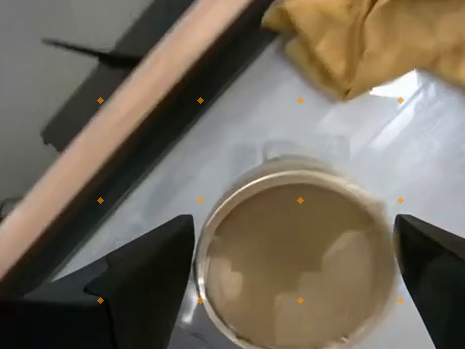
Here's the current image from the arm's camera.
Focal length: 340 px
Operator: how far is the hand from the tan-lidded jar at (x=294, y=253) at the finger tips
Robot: Roughly 0.5 inches.
